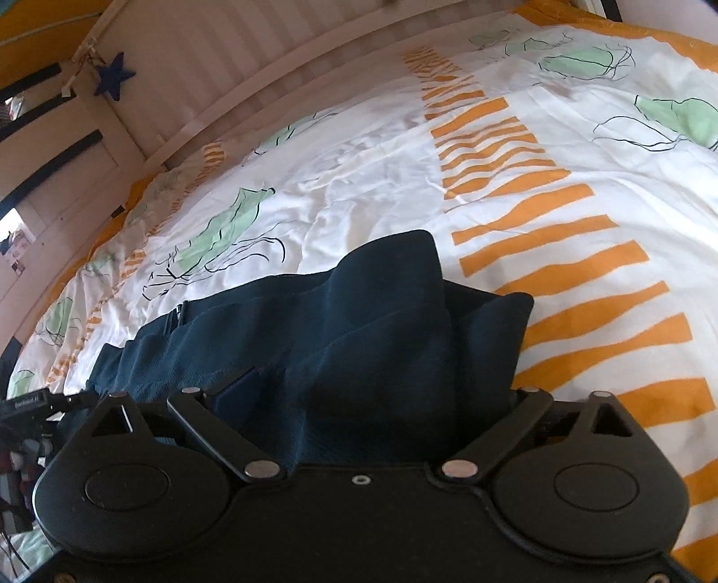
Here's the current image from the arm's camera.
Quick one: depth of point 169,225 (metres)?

about 0.781 metres

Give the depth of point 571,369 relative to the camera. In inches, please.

about 4.2 inches

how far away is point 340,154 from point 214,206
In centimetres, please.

about 32.5 centimetres

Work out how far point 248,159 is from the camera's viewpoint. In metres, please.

about 0.842 metres

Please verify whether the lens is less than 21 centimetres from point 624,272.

yes

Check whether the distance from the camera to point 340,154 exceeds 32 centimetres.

yes

